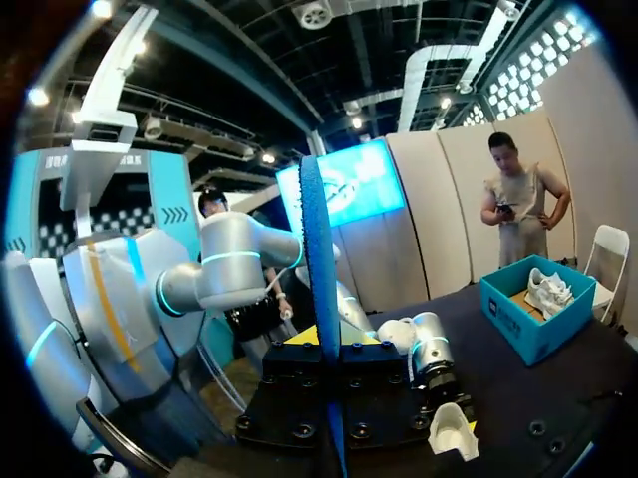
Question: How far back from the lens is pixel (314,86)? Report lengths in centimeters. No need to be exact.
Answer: 339 cm

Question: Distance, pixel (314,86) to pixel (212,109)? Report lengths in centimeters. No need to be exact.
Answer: 209 cm

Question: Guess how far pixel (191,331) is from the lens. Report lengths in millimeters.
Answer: 457 mm

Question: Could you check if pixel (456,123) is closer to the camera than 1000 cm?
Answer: yes

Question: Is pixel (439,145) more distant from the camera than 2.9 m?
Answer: no

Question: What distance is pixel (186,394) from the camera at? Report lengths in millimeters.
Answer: 411 mm

